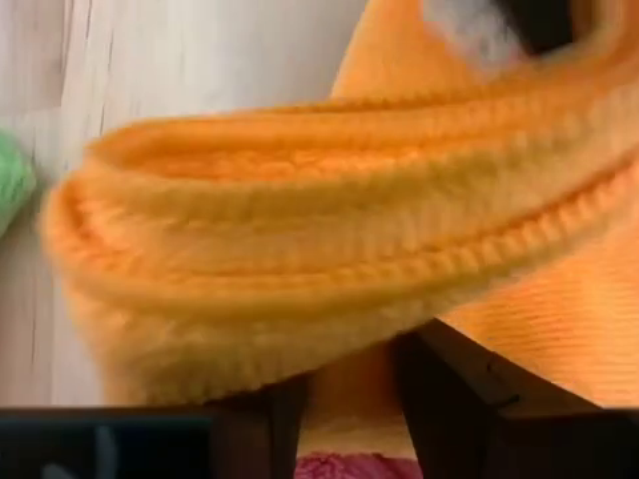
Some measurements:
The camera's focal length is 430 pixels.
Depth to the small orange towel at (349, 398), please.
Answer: The camera is separated from the small orange towel at (349, 398) by 9.4 centimeters.
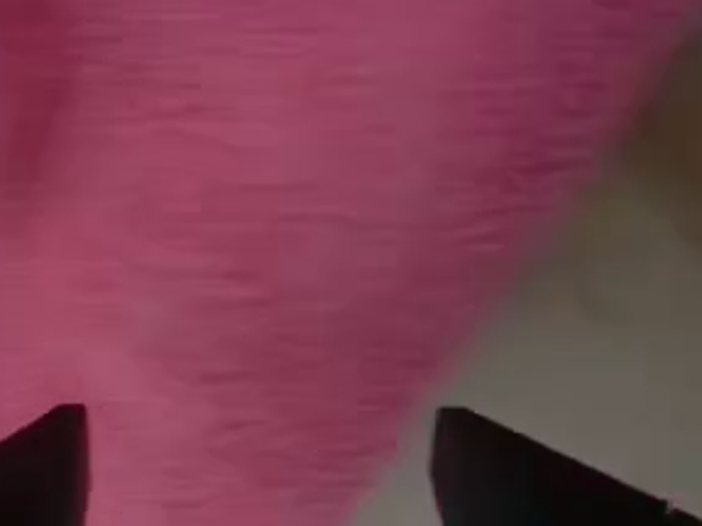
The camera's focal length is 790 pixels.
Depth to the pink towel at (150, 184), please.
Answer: The camera is separated from the pink towel at (150, 184) by 13.9 centimeters.
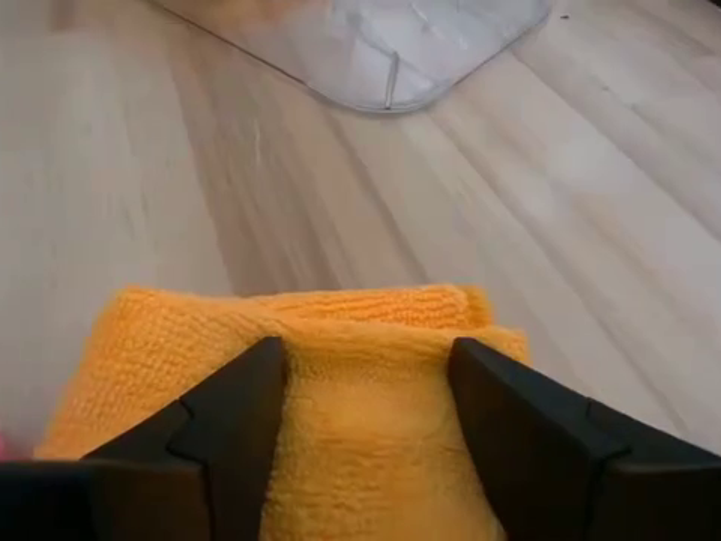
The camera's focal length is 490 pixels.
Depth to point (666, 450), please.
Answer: The camera is separated from point (666, 450) by 6.4 centimeters.
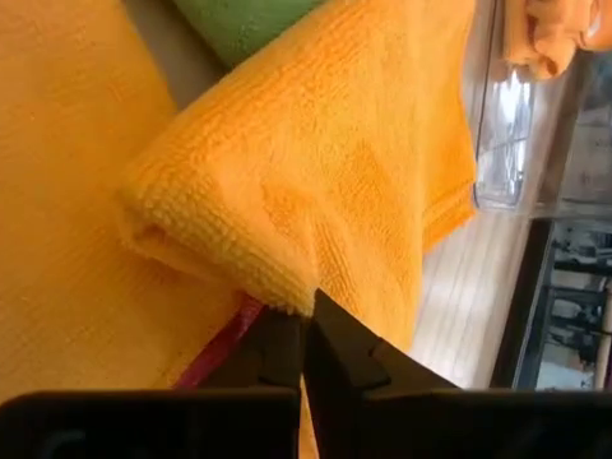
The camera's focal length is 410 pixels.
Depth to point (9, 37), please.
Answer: The camera is separated from point (9, 37) by 7.7 centimeters.
